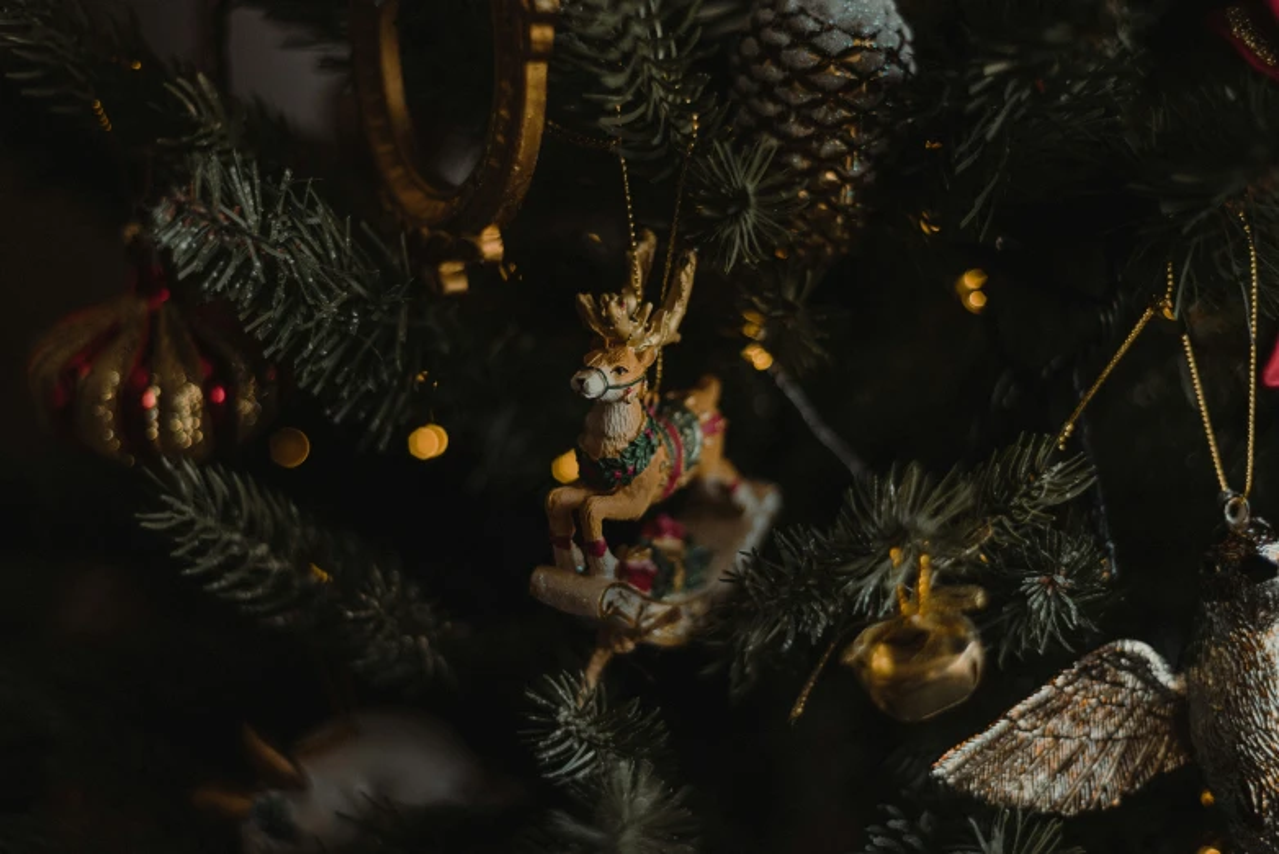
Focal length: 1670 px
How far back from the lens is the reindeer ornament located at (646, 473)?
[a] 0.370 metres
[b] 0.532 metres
[a]
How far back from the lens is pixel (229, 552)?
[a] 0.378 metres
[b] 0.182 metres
[a]
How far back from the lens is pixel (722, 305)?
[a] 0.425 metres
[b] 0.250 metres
[a]
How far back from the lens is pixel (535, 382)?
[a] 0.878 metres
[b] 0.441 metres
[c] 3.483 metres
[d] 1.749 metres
[b]
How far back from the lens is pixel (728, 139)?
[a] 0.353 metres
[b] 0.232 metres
[a]
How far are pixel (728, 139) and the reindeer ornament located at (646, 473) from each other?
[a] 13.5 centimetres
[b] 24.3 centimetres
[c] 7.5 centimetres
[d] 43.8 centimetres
[c]
